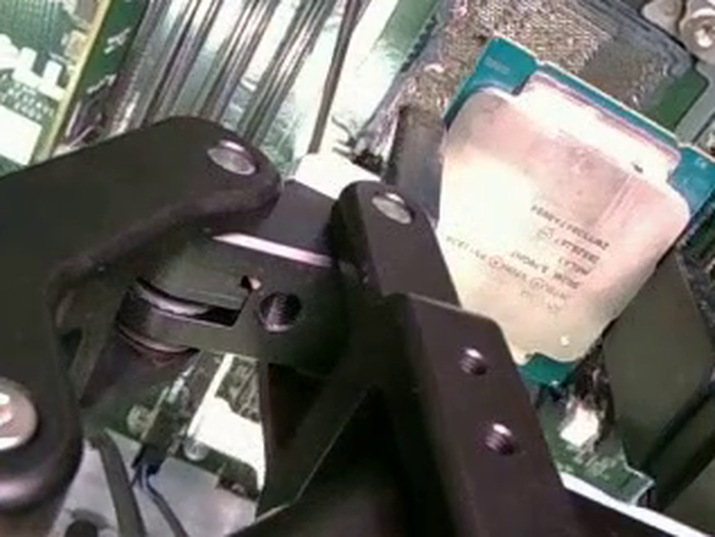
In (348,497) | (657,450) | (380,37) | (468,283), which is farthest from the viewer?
(380,37)

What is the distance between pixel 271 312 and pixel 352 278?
0.51 inches

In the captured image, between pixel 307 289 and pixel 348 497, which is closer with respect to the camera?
pixel 348 497

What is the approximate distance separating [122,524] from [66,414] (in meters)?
0.173

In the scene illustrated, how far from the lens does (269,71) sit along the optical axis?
19.6 cm

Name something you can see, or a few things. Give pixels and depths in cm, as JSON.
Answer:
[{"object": "cpu", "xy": [571, 213], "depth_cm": 14.8}]

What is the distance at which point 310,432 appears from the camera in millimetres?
103

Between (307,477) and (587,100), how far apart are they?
79 mm

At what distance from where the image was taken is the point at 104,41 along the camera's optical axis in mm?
172

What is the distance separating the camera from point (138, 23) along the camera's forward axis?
190 millimetres

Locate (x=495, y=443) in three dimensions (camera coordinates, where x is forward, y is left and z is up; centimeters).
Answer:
(8.1, -1.3, -1.6)

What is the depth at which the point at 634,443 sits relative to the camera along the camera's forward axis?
0.136 m

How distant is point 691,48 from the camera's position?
178 mm

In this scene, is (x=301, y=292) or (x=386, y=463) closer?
(x=386, y=463)

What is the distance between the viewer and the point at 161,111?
7.98 inches

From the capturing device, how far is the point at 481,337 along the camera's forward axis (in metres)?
0.092

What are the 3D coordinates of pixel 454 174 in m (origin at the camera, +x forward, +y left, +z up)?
(0.147, -0.016, 0.015)

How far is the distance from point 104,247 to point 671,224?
97 mm
